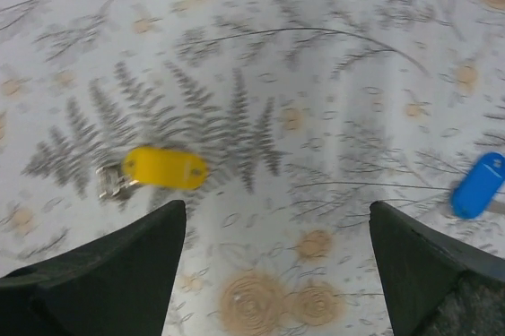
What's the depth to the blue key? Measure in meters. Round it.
About 0.22 metres
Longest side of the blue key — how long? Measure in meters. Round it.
About 0.05 metres
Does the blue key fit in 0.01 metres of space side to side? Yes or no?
No
